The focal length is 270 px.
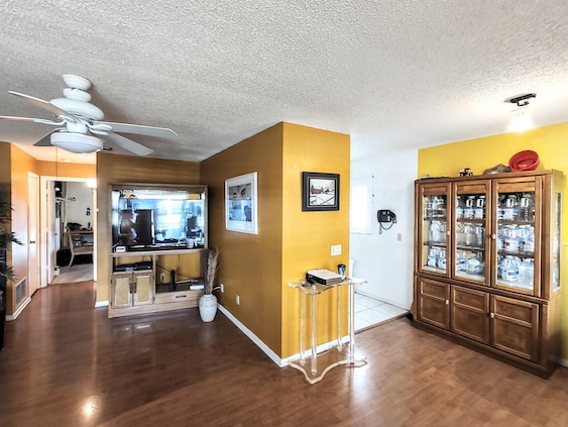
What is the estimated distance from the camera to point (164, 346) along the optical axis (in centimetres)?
311

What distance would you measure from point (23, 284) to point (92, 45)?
14.9ft

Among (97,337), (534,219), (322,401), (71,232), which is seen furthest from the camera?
(71,232)

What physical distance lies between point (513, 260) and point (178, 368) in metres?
3.66

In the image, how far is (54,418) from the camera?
79.8 inches

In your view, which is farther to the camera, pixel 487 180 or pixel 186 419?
pixel 487 180

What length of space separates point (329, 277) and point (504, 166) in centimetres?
237

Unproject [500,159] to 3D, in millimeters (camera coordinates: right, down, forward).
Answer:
(2509, -625, 3234)

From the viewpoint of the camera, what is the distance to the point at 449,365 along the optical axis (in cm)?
282

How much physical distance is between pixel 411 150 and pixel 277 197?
2.49m

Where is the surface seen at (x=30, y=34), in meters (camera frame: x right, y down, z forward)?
(-1.23, -0.87, 1.28)

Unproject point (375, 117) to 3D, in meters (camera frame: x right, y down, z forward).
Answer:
(0.87, -0.91, 2.60)

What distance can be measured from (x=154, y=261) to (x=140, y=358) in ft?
4.89

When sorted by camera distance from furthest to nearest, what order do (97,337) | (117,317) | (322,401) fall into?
(117,317) → (97,337) → (322,401)

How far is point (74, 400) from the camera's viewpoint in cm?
222

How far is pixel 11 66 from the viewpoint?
1.57 metres

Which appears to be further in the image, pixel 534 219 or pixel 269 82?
pixel 534 219

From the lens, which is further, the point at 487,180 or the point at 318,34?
the point at 487,180

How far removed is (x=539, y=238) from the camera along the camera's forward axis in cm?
270

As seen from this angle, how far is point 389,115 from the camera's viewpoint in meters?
2.56

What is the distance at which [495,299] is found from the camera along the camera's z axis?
2.97 metres

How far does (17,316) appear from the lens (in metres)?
3.81

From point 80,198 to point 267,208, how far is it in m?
7.97
